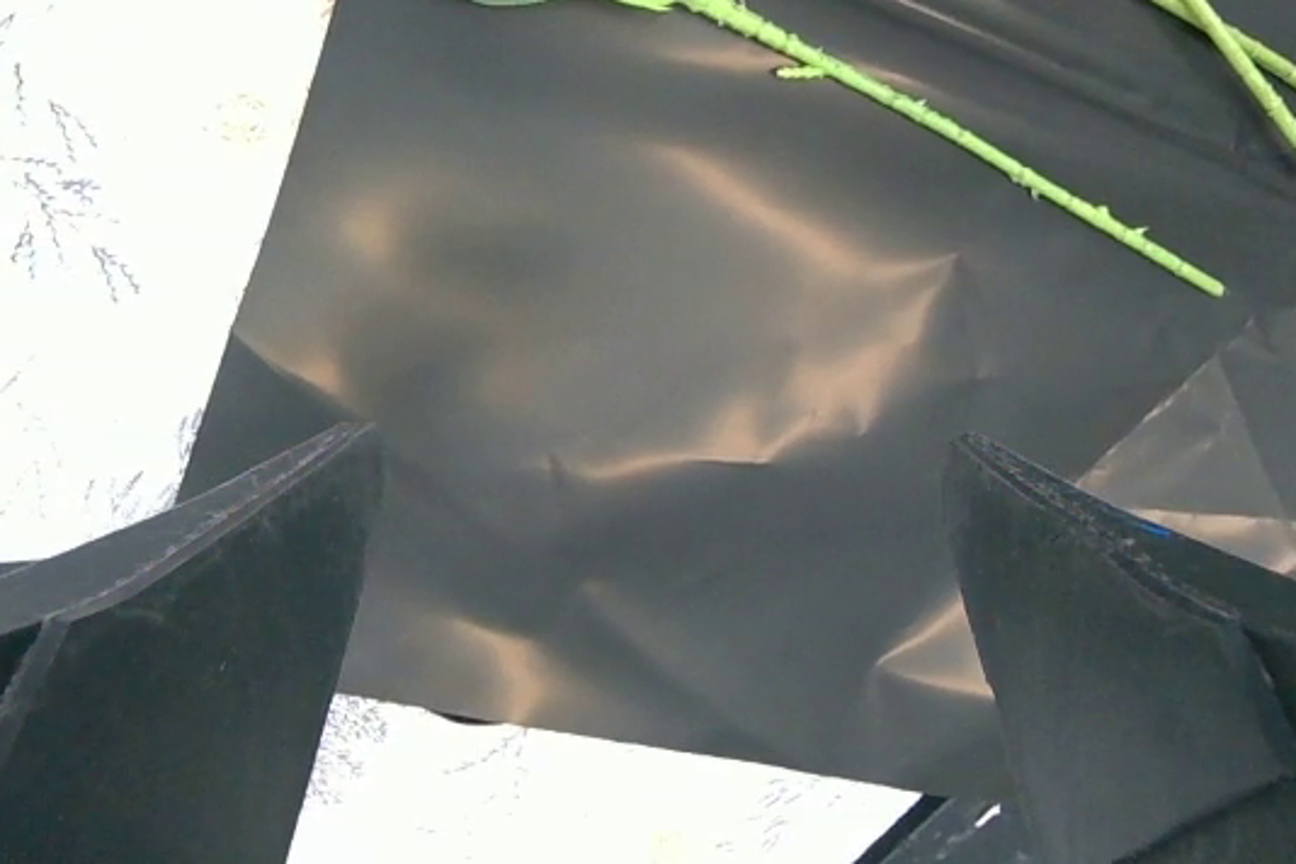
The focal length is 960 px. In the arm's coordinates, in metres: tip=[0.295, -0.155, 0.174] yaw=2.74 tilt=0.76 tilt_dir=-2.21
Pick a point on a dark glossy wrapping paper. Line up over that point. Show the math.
Dark glossy wrapping paper: pixel (668, 311)
Where the gripper would land: (559, 325)
Error right in the picture ~ 0.034 m
Error up in the picture ~ 0.004 m
Picture right, in the arm's axes = (cos(yaw), sin(yaw)) = (cos(2.74), sin(2.74)) = (-0.920, 0.391)
Picture up, in the arm's axes = (-sin(yaw), cos(yaw)) = (-0.391, -0.920)
Move = error right * picture right + error up * picture up = 0.034 * (-0.920, 0.391) + 0.004 * (-0.391, -0.920) = (-0.033, 0.010) m
New position = tip + move = (0.295, -0.155) + (-0.033, 0.010) = (0.262, -0.145) m
Distance to move = sqrt((-0.033)**2 + 0.010**2) = 0.034 m
Lined up already (within 0.02 m)? 0.034 >= 0.02, so no
